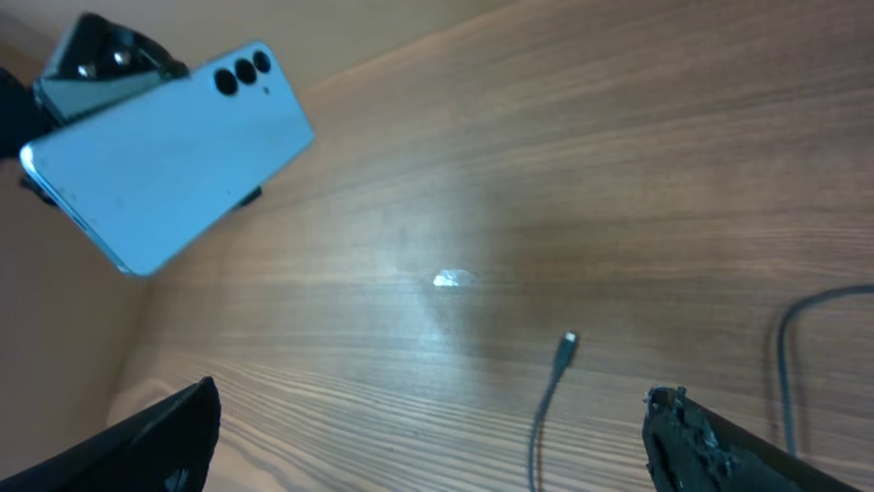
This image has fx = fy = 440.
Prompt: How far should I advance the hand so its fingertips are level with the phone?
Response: 13.7 centimetres.

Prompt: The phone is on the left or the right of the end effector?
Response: Left.

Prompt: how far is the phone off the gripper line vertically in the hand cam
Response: 1.6 centimetres up.

